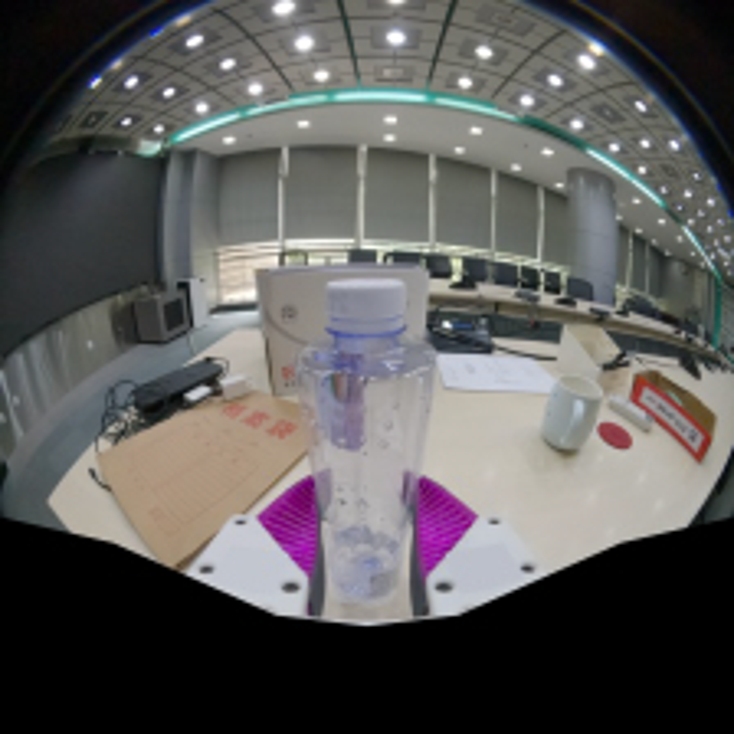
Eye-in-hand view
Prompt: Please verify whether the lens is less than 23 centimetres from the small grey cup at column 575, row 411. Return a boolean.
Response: False

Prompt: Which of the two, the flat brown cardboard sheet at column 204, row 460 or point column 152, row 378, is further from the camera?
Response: Point column 152, row 378

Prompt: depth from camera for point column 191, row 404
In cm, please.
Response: 44.3 centimetres

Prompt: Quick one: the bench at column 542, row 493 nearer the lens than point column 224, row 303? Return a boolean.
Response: True

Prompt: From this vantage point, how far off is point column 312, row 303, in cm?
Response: 47.1 centimetres

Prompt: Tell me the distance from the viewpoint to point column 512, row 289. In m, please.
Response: 2.324 metres

